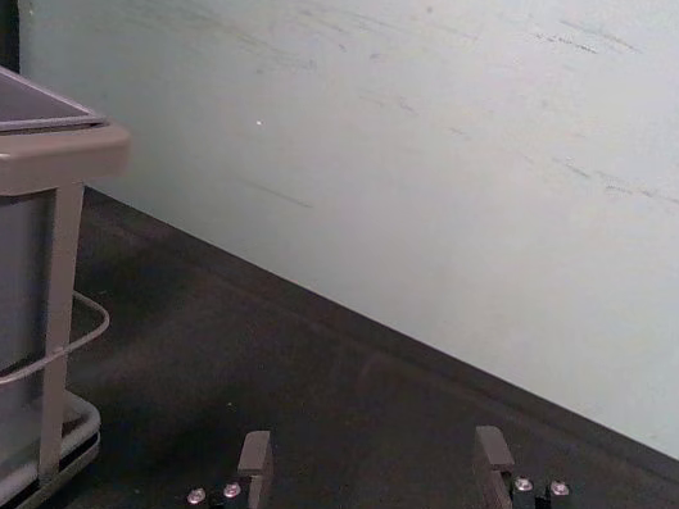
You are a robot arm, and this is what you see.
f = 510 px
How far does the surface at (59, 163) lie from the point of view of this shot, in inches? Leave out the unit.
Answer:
5.7
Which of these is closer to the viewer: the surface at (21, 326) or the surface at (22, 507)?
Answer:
surface at (21, 326)
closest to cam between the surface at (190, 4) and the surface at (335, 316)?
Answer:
surface at (335, 316)
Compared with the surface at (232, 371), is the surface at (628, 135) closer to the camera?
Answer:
No
